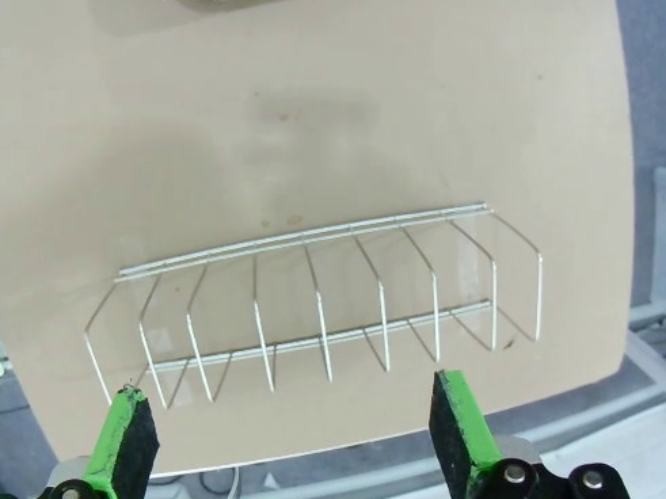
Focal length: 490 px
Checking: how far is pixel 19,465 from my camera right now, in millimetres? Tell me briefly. The camera is separated from pixel 19,465 by 1397 millimetres.
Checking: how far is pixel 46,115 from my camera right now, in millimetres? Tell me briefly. The camera is separated from pixel 46,115 by 328 millimetres.
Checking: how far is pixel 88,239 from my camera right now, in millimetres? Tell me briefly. The camera is separated from pixel 88,239 by 359 millimetres.
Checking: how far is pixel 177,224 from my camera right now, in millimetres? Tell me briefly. The camera is separated from pixel 177,224 by 365 millimetres.
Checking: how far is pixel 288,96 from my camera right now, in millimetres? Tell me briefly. The camera is separated from pixel 288,96 by 349 millimetres.
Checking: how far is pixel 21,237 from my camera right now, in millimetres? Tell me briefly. The camera is separated from pixel 21,237 by 351 millimetres.
